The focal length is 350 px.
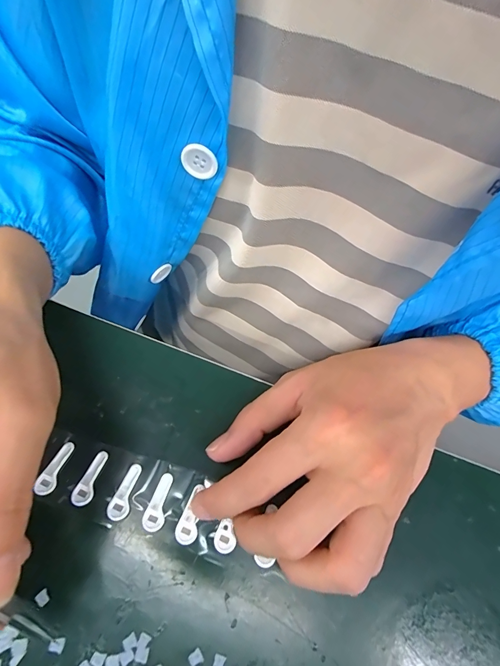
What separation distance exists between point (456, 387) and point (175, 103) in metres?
0.217

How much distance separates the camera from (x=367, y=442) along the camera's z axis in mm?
153

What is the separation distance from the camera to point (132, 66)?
161 millimetres

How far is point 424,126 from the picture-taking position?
0.487 ft

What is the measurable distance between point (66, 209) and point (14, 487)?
0.607 feet

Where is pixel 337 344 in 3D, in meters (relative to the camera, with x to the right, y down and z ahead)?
(0.064, 0.009, 0.254)

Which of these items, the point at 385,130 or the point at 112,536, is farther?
the point at 112,536

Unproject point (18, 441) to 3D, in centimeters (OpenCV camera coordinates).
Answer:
(-8.7, 4.1, 13.0)

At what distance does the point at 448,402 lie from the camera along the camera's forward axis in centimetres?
19.9

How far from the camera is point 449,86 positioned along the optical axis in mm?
138

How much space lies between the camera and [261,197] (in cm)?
19.3

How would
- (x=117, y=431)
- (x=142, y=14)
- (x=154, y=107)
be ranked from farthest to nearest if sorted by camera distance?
1. (x=117, y=431)
2. (x=154, y=107)
3. (x=142, y=14)

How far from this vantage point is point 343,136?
0.163 meters

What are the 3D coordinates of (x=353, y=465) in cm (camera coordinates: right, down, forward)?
(4.4, 5.7, 14.9)

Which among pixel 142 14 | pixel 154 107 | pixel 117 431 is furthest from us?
pixel 117 431

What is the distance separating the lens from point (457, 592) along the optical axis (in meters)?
0.175

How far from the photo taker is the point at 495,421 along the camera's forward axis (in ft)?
0.788

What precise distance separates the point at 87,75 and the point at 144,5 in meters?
0.071

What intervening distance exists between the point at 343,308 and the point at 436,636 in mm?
177

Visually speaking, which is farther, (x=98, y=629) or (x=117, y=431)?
(x=117, y=431)

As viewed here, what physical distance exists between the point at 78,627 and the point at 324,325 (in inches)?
8.42

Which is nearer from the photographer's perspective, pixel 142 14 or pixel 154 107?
pixel 142 14

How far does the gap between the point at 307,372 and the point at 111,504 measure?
12.7 centimetres
